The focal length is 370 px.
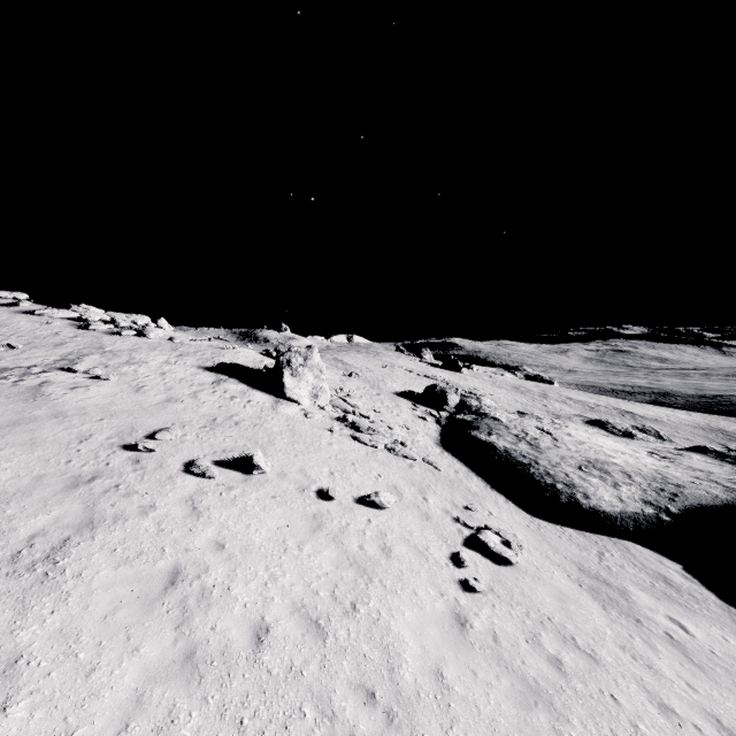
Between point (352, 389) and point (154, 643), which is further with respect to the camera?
point (352, 389)

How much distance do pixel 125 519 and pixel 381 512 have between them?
6.92 metres

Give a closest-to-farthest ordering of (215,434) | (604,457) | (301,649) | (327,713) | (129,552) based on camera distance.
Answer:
1. (327,713)
2. (301,649)
3. (129,552)
4. (215,434)
5. (604,457)

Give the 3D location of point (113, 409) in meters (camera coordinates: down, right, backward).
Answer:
(1.53, -9.26, -13.38)

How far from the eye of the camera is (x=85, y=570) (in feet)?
22.2

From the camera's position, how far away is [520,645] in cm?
778

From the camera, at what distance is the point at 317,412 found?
19.4 metres

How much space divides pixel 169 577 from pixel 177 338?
2008 centimetres

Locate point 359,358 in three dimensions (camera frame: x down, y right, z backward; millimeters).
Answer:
(-1319, -1164, -49656)

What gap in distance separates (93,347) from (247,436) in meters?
11.4

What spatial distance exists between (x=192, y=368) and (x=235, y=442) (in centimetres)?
821

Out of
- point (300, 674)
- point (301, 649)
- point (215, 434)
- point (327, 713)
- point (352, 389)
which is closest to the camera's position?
point (327, 713)

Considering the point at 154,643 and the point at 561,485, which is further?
the point at 561,485

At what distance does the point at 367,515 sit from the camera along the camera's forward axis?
11.3 meters

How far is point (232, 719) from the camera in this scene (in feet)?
16.6

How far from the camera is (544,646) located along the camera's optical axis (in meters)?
7.90

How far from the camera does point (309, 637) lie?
21.8 ft

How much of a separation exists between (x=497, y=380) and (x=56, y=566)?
62.6 metres

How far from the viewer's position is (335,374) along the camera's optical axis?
98.4 feet

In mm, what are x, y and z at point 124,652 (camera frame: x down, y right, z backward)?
(4302, -3676, -5562)

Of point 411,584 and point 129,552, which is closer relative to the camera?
point 129,552

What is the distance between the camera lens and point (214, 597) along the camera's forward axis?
22.7 feet

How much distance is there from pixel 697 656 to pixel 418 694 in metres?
7.62
